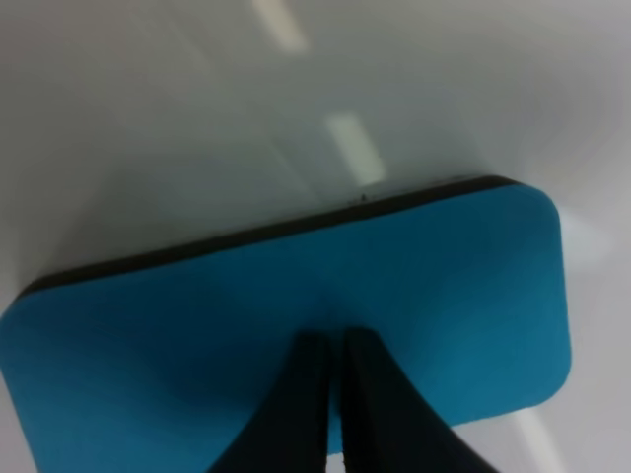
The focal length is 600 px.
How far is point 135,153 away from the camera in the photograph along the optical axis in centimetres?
10.0

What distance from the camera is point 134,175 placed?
0.331 ft

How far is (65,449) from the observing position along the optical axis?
11.1 cm

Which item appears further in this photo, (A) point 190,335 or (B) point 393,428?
(A) point 190,335

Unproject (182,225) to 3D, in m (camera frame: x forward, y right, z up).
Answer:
(0.106, -0.024, 0.002)

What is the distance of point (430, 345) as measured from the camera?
11.9 cm

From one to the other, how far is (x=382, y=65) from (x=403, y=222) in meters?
0.029

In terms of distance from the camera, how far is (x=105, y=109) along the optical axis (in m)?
0.098

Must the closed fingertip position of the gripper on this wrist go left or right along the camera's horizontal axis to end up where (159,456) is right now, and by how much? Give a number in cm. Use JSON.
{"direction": "left", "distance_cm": 3.2}

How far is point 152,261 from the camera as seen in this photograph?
106 mm

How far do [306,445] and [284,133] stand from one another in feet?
0.170

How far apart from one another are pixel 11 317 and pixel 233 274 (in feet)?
0.126

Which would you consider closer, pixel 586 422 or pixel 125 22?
pixel 125 22

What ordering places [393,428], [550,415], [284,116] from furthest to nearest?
1. [550,415]
2. [284,116]
3. [393,428]

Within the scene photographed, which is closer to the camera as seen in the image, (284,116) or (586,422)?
(284,116)

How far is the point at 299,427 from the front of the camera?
3.25 inches

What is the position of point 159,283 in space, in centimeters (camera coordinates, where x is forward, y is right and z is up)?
(10.8, -2.8, -0.8)

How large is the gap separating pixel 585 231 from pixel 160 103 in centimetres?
8.5

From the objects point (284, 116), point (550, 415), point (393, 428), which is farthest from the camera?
point (550, 415)

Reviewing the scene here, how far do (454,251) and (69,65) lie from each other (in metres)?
0.074

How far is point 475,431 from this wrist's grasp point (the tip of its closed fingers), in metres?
0.034

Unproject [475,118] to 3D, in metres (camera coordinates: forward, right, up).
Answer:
(0.109, 0.029, 0.021)

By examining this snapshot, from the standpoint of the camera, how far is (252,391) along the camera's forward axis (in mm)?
115

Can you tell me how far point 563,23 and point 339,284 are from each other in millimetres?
63

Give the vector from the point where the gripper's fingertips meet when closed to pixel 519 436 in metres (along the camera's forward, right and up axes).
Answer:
(0.009, 0.040, -0.013)

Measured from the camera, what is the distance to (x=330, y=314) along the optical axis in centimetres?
11.4
